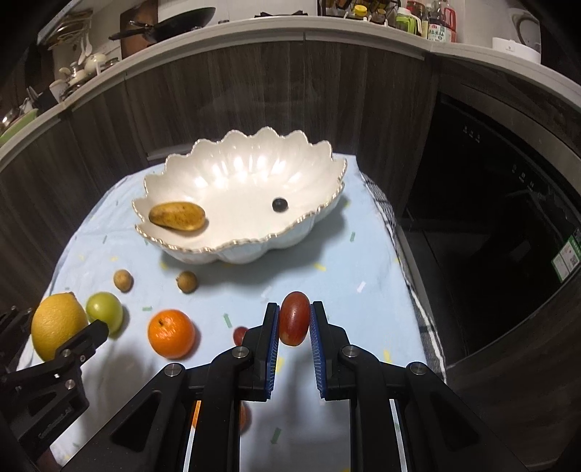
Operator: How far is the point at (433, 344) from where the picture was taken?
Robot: 7.0 inches.
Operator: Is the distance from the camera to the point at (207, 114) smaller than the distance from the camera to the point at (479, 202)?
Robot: No.
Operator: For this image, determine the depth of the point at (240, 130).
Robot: 24.4 inches.
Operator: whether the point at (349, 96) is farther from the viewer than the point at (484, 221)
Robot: Yes.
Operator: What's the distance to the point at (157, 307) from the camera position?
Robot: 8.3 inches.
